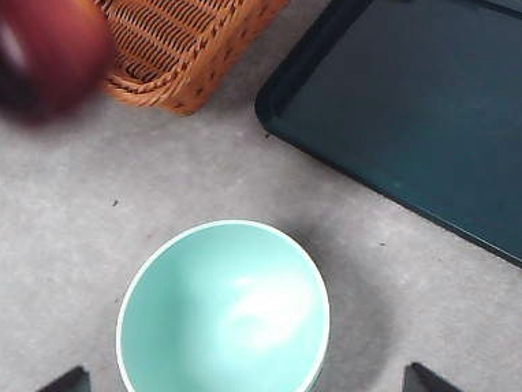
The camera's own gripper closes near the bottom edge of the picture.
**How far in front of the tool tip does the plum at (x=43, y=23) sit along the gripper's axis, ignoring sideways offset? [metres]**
0.082 m

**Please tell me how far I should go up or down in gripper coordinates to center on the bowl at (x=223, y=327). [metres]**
0.118 m down

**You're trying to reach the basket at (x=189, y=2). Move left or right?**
Left

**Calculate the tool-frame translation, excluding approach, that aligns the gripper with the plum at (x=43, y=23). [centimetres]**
5.8 cm left, 6.5 cm up

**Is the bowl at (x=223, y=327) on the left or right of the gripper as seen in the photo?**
Left

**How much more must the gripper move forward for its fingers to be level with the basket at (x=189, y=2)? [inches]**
17.2 in

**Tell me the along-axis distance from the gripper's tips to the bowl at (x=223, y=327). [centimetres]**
23.2 cm

